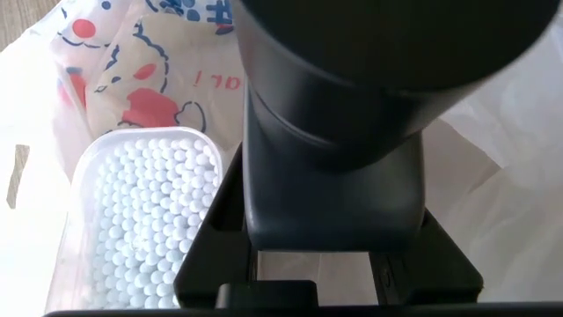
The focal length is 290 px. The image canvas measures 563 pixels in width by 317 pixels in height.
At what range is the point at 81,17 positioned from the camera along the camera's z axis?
0.554ft

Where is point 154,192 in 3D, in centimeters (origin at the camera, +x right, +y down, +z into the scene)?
(-4.8, 1.4, 10.7)

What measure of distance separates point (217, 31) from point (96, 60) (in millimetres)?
83

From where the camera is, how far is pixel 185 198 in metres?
0.106

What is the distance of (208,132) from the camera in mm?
194

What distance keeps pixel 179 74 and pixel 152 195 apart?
0.417 ft

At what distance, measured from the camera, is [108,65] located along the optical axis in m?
0.198

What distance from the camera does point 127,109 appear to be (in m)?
0.201

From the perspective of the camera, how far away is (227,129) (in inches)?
7.61

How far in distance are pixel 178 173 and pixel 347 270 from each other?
0.106 meters

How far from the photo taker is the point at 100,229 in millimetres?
105

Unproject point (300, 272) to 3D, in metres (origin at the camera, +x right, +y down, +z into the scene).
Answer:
(0.011, 0.065, 0.158)

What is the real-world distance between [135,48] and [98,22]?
0.028 metres

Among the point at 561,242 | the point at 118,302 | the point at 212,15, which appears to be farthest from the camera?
the point at 212,15

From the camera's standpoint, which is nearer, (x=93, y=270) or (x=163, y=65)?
(x=93, y=270)

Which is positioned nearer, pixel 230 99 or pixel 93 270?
pixel 93 270

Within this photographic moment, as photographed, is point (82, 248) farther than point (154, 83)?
No

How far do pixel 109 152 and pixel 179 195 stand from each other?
0.113 ft

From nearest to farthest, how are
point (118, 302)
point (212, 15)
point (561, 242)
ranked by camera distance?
point (118, 302) → point (561, 242) → point (212, 15)

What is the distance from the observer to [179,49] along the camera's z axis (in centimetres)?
20.5

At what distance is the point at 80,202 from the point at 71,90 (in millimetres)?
106

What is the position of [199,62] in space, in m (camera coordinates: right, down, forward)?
(-0.059, -0.067, 0.207)

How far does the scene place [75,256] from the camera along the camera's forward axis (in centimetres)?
10.4
